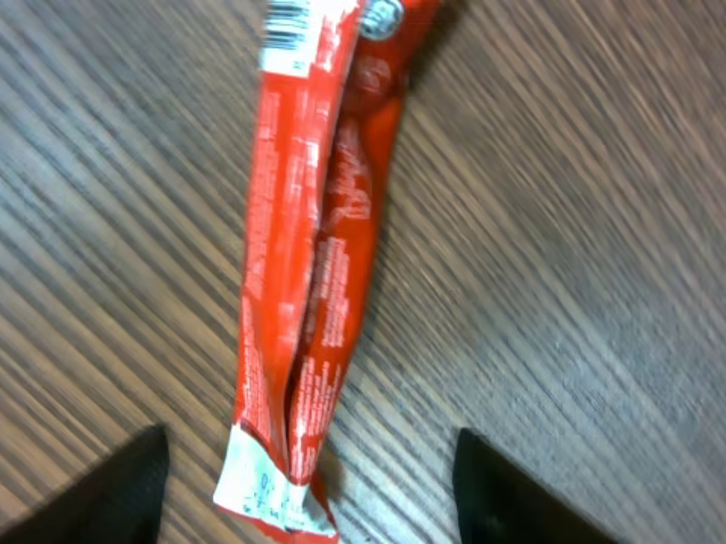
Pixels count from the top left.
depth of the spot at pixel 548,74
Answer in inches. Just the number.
3.7
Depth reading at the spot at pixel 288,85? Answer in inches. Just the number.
3.2
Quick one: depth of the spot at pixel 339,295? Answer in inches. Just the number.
3.8
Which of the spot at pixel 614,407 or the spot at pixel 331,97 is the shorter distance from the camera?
spot at pixel 331,97
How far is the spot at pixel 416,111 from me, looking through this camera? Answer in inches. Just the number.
3.8
